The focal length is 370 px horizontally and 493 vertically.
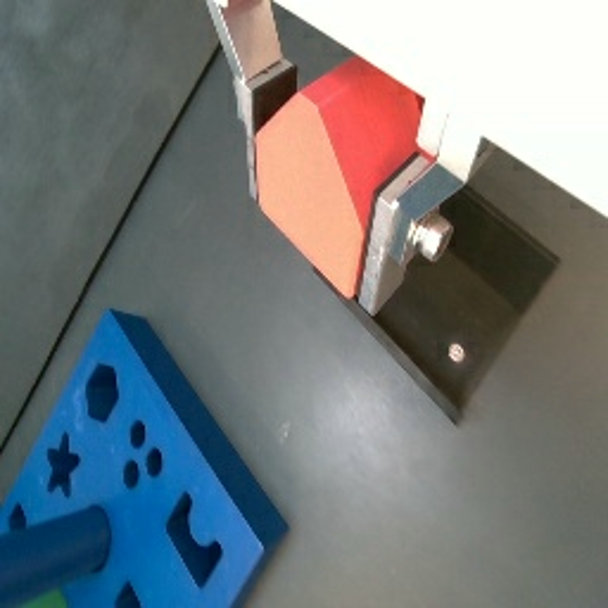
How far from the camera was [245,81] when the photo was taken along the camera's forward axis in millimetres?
134

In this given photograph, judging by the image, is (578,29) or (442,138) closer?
(578,29)

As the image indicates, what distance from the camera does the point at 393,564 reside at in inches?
11.22

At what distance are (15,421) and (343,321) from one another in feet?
1.396

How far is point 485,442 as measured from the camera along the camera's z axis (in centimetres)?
27.3

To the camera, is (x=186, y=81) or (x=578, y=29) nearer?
(x=578, y=29)

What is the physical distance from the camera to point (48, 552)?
0.910ft

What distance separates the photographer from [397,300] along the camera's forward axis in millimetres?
303

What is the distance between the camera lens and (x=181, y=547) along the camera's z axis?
11.98 inches

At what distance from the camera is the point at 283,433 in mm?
331

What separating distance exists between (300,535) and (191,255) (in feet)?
0.766

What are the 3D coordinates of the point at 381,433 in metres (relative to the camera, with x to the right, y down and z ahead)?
(0.068, 0.077, 0.301)

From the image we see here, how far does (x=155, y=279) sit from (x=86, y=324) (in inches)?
4.18

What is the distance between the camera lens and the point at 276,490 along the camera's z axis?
0.327m

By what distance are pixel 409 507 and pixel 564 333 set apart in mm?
147

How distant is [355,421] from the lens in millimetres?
310

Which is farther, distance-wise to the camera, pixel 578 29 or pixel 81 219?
pixel 81 219

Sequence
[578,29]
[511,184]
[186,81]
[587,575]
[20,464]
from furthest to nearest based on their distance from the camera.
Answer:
[20,464]
[186,81]
[511,184]
[587,575]
[578,29]

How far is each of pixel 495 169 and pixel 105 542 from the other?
402 millimetres

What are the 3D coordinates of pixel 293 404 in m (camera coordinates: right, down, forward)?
(-0.003, 0.066, 0.332)

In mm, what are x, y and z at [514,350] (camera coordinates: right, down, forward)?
(161, 24, 274)

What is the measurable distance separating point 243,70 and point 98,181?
0.349m

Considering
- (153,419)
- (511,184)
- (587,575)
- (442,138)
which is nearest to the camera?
(442,138)
